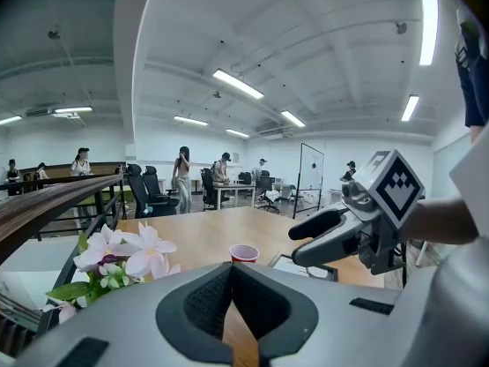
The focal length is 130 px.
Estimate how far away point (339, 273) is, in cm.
31.6
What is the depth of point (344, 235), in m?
0.12
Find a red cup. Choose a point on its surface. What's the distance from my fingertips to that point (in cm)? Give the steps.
Where the fingertips would meet: at (238, 260), depth ≈ 11.0 cm
Red cup: at (244, 254), depth ≈ 35.5 cm
Forward = object depth - fingertip depth = 35.5 - 11.0 = 24.5 cm
Right of the fingertips ≈ 3.5 cm
Down from the fingertips ≈ 10.1 cm
Total distance = √(forward² + right² + down²) = √(24.5² + 3.5² + 10.1²) = 26.7 cm
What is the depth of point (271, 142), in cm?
581.1
